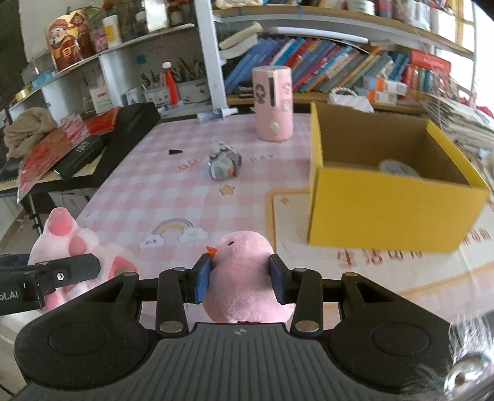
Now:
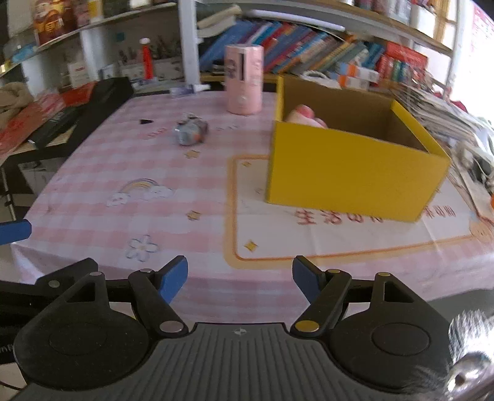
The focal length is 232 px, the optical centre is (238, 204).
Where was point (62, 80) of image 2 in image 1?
[85, 105]
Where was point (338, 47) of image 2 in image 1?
[364, 61]
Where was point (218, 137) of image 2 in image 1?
[252, 169]
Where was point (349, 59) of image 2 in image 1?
[376, 72]
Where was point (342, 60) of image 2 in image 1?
[369, 74]
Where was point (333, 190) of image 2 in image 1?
[375, 231]
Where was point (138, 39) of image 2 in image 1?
[160, 63]
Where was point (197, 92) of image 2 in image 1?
[225, 116]
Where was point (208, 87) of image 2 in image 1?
[236, 110]
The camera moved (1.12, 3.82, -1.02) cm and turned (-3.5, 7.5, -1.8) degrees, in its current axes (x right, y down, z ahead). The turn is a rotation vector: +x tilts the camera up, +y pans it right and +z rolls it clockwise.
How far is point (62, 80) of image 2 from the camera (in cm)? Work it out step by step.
In image 1: (85, 105)
Lens distortion: too large to triangulate
Depth ~ 72.8 cm
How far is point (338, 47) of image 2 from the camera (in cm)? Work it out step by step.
In image 1: (364, 61)
Lens distortion: too large to triangulate
Depth ~ 57.6 cm
